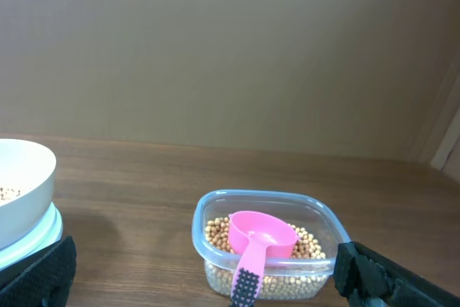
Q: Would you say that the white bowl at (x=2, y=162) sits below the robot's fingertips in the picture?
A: No.
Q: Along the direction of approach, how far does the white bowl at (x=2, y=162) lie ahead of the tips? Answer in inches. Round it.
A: Approx. 9 inches.
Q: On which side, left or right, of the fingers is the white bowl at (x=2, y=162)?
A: Left.
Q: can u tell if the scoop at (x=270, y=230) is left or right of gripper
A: Right for the scoop at (x=270, y=230).
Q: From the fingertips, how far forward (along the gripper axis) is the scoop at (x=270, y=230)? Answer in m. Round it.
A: 0.18 metres or so.
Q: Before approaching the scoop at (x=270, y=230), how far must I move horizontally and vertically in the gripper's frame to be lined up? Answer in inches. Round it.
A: It's 3 inches right and 6 inches down.
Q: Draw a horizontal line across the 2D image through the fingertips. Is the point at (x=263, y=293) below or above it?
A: The point at (x=263, y=293) appears below the fingertips in the 2D image.
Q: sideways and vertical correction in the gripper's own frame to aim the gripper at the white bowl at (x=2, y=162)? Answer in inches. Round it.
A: Move 11 inches left and 3 inches down.
